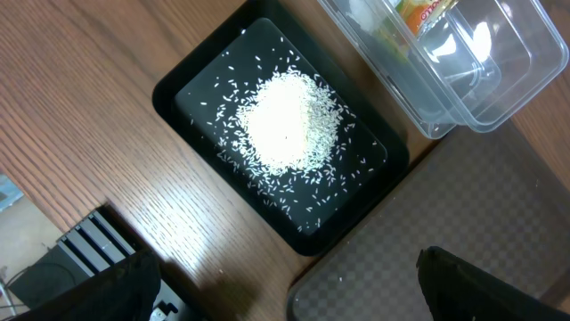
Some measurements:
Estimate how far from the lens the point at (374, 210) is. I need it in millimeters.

About 389 millimeters.

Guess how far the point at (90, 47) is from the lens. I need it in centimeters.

Close to 34 centimeters.

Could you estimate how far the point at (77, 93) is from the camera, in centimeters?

35 centimeters.

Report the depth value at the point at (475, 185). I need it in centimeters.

That's 40 centimeters.

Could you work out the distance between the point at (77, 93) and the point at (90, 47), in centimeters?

Straight line: 6 centimeters.

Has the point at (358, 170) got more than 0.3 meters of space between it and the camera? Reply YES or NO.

YES

